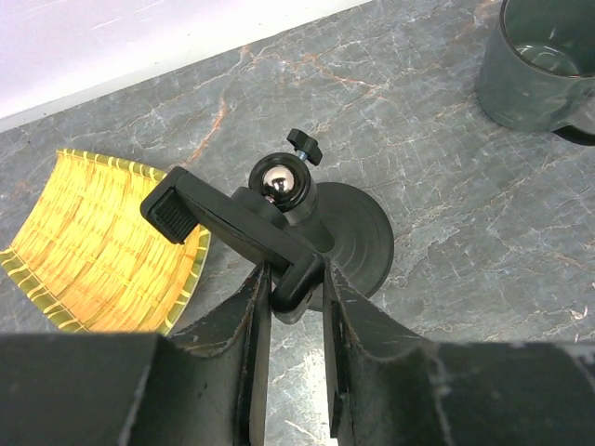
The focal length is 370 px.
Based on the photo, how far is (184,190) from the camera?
142 mm

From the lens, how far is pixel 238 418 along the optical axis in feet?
0.22

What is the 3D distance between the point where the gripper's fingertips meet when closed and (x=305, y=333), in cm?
17.7

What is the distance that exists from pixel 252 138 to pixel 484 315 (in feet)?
0.85

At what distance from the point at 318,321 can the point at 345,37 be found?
0.904ft

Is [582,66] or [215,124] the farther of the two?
[215,124]

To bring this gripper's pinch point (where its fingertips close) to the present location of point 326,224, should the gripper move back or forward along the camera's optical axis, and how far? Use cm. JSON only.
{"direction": "forward", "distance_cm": 15.5}

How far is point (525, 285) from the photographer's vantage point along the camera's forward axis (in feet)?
0.92

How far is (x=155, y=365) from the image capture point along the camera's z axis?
36mm

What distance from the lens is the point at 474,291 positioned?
288mm

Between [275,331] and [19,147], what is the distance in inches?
14.92

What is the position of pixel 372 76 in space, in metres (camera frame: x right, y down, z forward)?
(0.066, -0.141, 0.346)

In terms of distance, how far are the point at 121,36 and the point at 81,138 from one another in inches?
4.74

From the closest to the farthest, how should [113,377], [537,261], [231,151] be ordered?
[113,377], [537,261], [231,151]

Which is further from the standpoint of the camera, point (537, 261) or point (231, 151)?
point (231, 151)

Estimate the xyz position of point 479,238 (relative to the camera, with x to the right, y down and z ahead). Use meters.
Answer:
(0.144, 0.011, 0.296)

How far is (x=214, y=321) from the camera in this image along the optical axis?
87 mm

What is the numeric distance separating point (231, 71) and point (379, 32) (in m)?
0.15

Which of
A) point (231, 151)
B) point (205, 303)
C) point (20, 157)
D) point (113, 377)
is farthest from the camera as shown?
point (20, 157)

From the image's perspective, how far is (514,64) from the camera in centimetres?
23.8

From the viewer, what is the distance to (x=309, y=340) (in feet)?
1.01

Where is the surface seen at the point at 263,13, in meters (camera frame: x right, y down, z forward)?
(-0.042, -0.224, 0.384)

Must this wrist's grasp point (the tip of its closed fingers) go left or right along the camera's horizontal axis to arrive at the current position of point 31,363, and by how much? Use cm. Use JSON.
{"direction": "left", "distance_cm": 2.3}

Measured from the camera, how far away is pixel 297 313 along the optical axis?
13.2 centimetres

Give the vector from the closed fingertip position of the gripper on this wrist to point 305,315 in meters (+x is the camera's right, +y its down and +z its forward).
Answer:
(0.004, 0.060, 0.164)

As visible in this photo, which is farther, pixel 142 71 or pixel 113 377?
pixel 142 71

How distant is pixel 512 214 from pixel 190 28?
0.37 meters
